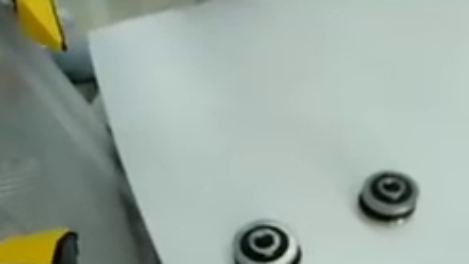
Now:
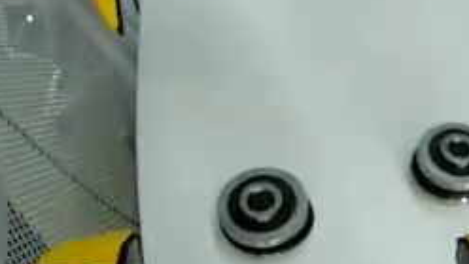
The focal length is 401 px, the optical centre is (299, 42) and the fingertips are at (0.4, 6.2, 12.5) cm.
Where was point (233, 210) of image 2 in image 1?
[245, 249]
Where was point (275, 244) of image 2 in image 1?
out of view
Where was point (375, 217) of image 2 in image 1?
[343, 244]
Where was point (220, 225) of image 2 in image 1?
[235, 260]
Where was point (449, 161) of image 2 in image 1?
[385, 195]
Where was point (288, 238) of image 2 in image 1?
out of view
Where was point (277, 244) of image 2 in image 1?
out of view
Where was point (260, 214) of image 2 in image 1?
[265, 250]
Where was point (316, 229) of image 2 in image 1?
[305, 256]
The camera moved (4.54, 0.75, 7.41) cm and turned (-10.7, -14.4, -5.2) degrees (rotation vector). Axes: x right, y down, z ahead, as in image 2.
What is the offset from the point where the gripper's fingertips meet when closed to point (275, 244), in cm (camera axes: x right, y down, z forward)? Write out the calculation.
In image 1: out of view, so can't triangulate
Depth by eye ≈ 15.6 cm
Right of the camera ≈ -1.0 cm
Down from the camera ≈ 8.6 cm
Offset = (right, down, depth) - fingertips = (-1.0, 8.6, 15.6) - (0.4, 6.2, 12.5) = (-1.4, 2.4, 3.1) cm
Between the fingers? no
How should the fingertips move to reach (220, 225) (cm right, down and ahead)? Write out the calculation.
In image 1: (235, 260)
Lens distortion: significant, but it mostly cancels in the depth
Corrected for the turn = (235, 260) rotated by (10.7, 14.4, 5.2) degrees = (323, 167)
Parallax in x = 323 - 220 = 103 px
Pixels from centre = 323 - 299 = 24 px
Depth = (focal length × move right - pixels from centre × move ahead) / parallax = (401 × 4.54 - 24 × 7.41) / 103 = (1820.54 - 177.84) / 103 = 1642.7 / 103 = 15.9 cm
Right of the camera ≈ -3.4 cm
Down from the camera ≈ 7.9 cm
Offset = (right, down, depth) - fingertips = (-3.4, 7.9, 15.9) - (0.4, 6.2, 12.5) = (-3.8, 1.7, 3.4) cm
Between the fingers? no
